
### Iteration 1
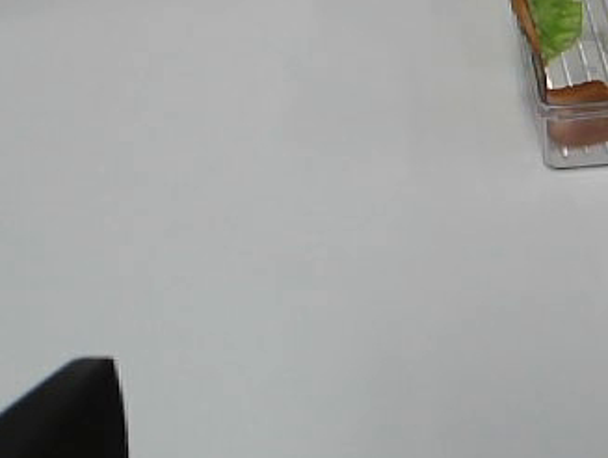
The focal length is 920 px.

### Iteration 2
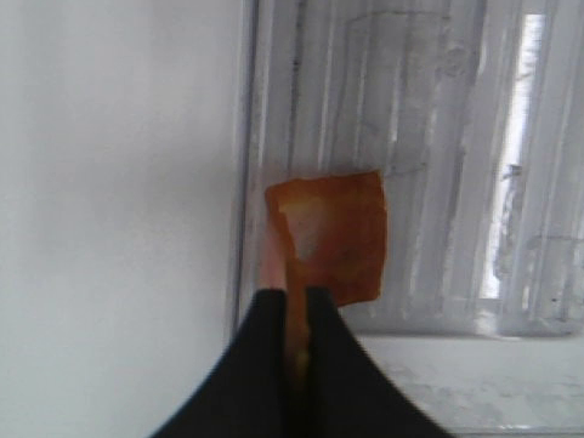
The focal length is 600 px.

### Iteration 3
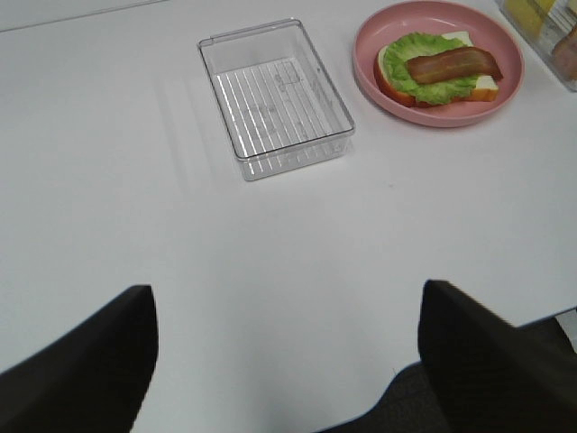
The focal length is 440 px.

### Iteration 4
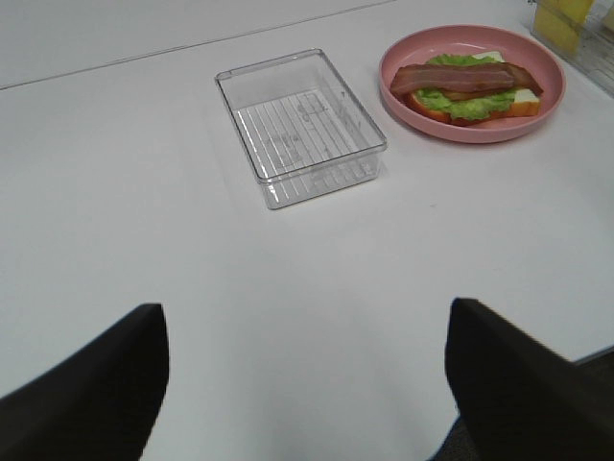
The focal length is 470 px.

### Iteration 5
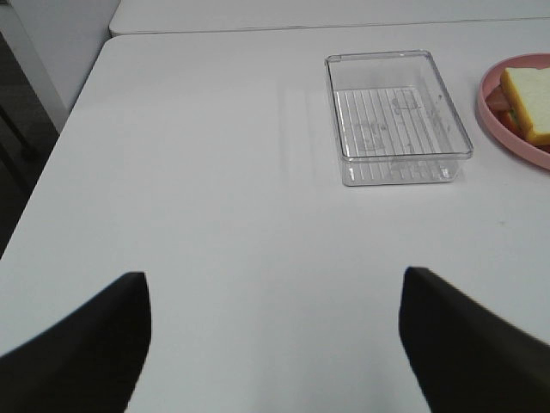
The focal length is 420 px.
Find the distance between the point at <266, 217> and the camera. 17.5 inches
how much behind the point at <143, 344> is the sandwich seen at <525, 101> 14.4 inches
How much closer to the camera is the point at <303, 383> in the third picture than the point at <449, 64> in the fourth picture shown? 6.7 inches
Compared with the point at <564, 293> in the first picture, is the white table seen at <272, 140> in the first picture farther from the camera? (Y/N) Y
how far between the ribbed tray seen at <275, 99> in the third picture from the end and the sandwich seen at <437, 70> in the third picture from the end 7.8 inches
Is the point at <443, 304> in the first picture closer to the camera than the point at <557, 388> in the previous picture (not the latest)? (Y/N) N
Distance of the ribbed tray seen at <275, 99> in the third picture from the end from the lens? 21.9 inches
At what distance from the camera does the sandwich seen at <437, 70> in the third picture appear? 21.1 inches
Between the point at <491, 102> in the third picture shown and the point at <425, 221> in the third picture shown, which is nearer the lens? the point at <425, 221> in the third picture shown
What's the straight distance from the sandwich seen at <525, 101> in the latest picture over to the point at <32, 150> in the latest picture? 61.4 inches
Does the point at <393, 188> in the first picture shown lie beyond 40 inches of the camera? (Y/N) N
